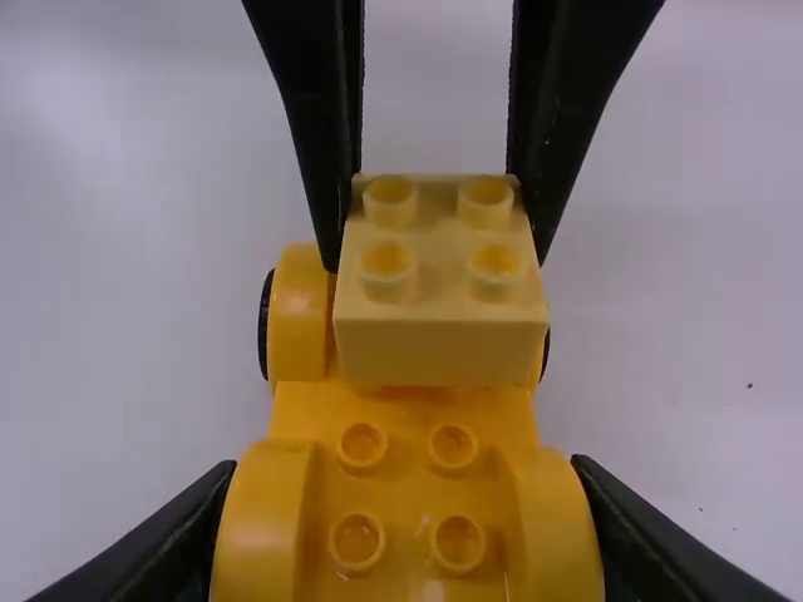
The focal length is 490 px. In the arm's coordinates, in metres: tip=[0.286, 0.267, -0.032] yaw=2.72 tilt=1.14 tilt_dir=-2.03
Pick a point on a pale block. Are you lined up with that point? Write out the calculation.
Pale block: pixel (439, 320)
Spot straight below the gripper: (406, 487)
Offset right in the picture ≈ 0.001 m
Offset up in the picture ≈ 0.014 m
Picture right, in the arm's axes = (cos(yaw), sin(yaw)) = (cos(2.72), sin(2.72)) = (-0.912, 0.409)
Picture up, in the arm's axes = (-sin(yaw), cos(yaw)) = (-0.409, -0.912)
Move = offset right × picture right + offset up × picture up = 0.001 × (-0.912, 0.409) + 0.014 × (-0.409, -0.912) = (-0.007, -0.012) m
Goal = tip + move = (0.286, 0.267) + (-0.007, -0.012) = (0.279, 0.255) m
Length of the move = √((-0.007)² + (-0.012)²) = 0.014 m
Lined up (within 0.02 m)? 0.014 < 0.02, so yes
